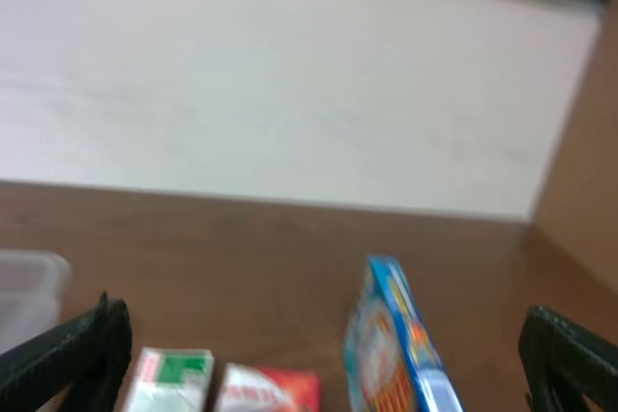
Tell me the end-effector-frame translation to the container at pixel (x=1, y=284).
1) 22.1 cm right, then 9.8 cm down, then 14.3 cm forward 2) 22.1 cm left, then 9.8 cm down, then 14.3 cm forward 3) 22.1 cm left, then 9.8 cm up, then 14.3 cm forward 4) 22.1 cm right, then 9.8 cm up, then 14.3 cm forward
2)
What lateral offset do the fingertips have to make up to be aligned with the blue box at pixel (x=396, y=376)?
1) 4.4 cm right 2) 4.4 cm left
1)
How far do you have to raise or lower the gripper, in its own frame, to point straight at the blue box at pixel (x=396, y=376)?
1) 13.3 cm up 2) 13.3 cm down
2)
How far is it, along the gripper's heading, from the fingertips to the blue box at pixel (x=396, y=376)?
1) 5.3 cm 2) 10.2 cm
2)
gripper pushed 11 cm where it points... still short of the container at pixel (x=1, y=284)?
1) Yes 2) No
1)
